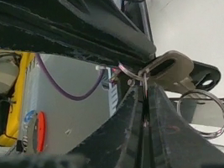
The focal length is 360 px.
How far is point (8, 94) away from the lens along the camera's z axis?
9.576 ft

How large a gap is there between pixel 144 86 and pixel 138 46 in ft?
0.080

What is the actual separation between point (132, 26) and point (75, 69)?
66.3cm

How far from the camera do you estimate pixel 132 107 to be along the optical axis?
11.5 cm

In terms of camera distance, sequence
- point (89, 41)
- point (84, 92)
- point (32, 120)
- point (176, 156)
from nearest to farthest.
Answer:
point (176, 156) < point (89, 41) < point (84, 92) < point (32, 120)

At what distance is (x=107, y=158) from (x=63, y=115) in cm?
74.7

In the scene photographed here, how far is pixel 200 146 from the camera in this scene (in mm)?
84

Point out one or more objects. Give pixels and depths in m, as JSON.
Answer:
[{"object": "black-headed key", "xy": [199, 72], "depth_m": 0.173}]

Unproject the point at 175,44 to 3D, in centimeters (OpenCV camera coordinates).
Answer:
(9.5, -5.9, 52.4)

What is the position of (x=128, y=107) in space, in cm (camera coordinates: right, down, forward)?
(0.6, 0.7, 11.6)

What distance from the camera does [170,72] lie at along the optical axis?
0.543 feet

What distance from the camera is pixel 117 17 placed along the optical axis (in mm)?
176

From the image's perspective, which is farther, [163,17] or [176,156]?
[163,17]

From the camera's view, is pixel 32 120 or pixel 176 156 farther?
pixel 32 120

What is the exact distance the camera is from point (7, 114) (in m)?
2.804

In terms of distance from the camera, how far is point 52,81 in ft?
3.057

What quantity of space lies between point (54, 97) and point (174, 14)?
1.439 feet

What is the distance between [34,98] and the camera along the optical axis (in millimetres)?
1024
